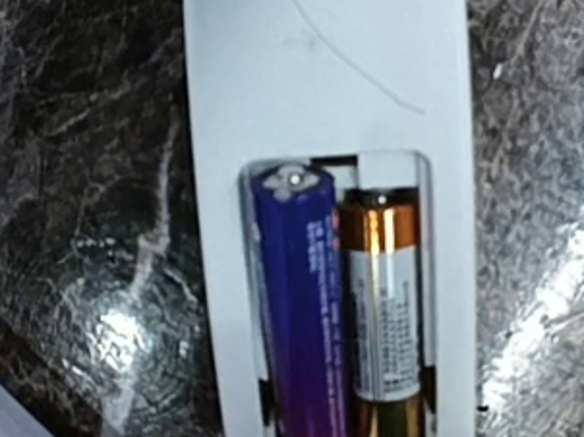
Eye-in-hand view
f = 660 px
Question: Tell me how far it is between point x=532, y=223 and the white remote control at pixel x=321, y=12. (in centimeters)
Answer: Point x=532, y=223 and the white remote control at pixel x=321, y=12 sit about 5.1 centimetres from each other.

